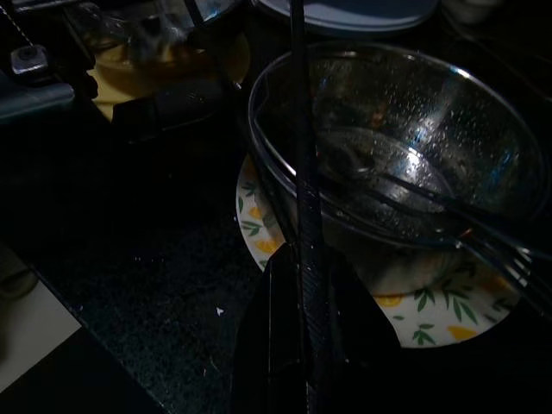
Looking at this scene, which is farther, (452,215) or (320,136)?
(320,136)

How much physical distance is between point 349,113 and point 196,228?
127 millimetres

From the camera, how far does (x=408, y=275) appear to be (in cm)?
16.9

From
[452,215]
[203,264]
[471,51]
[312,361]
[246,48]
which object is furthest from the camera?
[471,51]

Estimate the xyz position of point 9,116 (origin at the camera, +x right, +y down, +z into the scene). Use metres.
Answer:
(-0.086, -0.025, 0.112)

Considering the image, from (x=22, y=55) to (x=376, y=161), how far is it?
0.193 meters

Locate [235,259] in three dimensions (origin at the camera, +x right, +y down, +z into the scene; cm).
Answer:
(-2.3, 3.7, 19.8)

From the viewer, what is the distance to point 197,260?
7.70 inches

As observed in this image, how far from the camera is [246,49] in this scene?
0.307 metres

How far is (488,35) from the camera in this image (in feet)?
1.317

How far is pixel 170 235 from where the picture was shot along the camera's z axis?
0.204 m

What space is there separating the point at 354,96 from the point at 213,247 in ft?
0.438

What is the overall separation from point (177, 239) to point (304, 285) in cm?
14.3

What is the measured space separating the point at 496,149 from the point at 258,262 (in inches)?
5.79

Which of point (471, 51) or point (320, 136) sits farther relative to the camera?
point (471, 51)

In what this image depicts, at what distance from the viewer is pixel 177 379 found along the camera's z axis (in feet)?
0.520

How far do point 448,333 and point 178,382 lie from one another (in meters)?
0.135

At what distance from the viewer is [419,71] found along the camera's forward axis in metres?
0.215

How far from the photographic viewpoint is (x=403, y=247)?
0.139 meters

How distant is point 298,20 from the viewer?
13.3 centimetres

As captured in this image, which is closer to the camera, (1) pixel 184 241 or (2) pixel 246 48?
(1) pixel 184 241

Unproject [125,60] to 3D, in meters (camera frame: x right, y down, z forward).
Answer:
(-0.112, -0.099, 0.259)

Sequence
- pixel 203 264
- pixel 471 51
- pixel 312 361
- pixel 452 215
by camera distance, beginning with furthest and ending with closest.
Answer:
pixel 471 51, pixel 203 264, pixel 452 215, pixel 312 361
